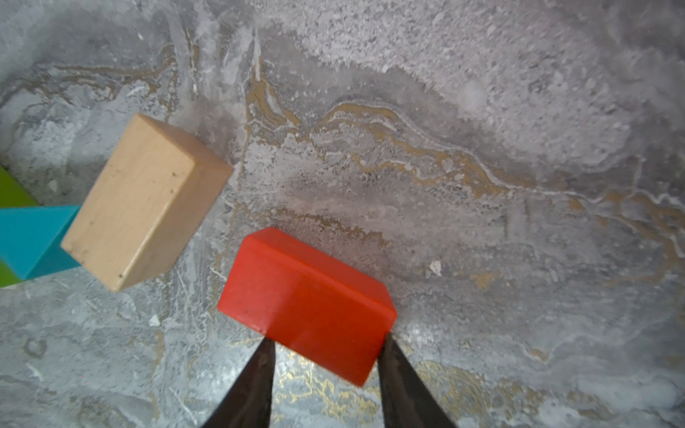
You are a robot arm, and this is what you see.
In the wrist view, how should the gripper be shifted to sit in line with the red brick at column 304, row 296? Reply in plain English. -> 0.009 metres to the left and 0.026 metres up to line up with the red brick at column 304, row 296.
